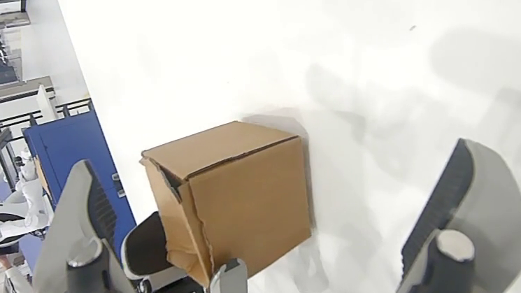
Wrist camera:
Query: Would the carton near <245, 200> make it through a 6.9 centimetres-wide passage?
Options: No | Yes
Result: No
